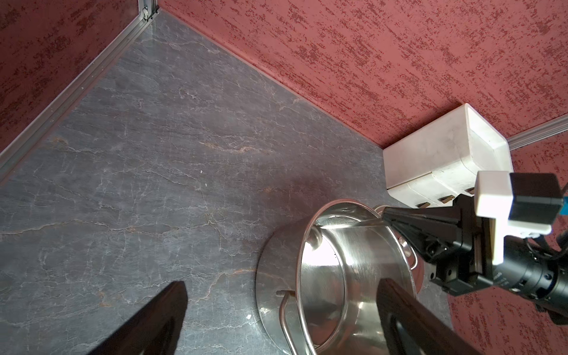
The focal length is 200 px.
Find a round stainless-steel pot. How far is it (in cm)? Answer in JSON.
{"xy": [326, 259], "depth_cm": 49.3}
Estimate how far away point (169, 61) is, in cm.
47.9
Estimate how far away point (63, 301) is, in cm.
26.9
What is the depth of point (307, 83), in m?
0.67
